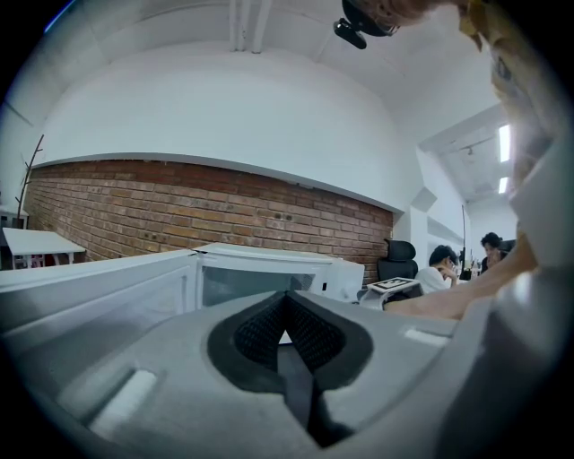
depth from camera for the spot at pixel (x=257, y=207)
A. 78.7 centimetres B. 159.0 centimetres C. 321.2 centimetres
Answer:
A.
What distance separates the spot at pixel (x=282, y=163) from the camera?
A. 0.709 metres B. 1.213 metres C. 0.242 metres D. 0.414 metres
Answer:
A.
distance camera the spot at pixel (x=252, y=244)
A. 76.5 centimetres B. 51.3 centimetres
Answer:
A.
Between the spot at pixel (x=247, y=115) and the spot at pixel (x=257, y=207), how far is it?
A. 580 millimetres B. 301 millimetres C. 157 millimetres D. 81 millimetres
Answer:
A.
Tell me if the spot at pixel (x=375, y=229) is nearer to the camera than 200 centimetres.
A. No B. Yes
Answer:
B.
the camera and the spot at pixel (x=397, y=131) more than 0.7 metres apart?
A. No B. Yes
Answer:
B.
